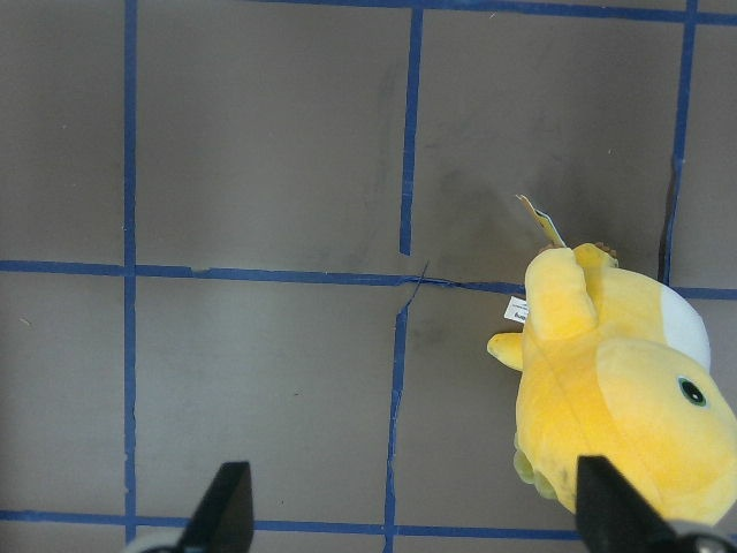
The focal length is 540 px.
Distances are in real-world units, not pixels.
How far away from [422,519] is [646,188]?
36.0 cm

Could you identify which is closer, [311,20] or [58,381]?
[311,20]

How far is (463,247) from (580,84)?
0.560ft

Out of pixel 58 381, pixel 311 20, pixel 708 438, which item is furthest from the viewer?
pixel 58 381

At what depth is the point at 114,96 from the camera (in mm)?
457

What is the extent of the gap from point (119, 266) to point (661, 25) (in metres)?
0.513

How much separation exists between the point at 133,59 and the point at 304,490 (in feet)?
1.342

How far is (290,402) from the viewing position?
48.5 centimetres

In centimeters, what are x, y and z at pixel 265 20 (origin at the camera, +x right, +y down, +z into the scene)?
(-8.8, -21.8, 45.1)

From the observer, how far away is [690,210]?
469mm

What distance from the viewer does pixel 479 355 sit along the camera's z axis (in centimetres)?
48.1

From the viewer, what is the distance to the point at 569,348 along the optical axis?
12.82 inches

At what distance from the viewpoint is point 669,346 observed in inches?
12.71

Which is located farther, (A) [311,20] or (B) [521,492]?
(B) [521,492]

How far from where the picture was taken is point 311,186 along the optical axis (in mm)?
465

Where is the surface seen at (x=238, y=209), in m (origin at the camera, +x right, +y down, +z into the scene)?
(-0.114, -0.061, 0.467)

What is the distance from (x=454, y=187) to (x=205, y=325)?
9.91 inches

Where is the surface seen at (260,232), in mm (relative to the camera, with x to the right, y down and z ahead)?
(-96, -41, 469)

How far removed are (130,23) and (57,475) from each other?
40.9 cm

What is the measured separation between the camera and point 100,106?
0.458 metres

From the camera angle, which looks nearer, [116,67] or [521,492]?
[116,67]

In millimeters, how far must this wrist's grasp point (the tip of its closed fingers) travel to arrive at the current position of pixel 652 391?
179

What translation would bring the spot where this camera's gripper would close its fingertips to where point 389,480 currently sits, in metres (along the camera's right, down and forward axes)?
(0.006, 0.129, 0.333)

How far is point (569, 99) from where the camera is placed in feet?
1.506

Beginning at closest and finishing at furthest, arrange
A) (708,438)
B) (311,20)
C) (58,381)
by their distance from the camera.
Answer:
(708,438) → (311,20) → (58,381)

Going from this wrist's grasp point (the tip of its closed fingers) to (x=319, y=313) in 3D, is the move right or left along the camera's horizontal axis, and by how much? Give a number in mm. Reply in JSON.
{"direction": "left", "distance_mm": 57}

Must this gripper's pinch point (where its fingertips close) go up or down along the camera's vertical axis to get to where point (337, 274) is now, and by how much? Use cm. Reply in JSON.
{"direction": "up", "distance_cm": 6.1}
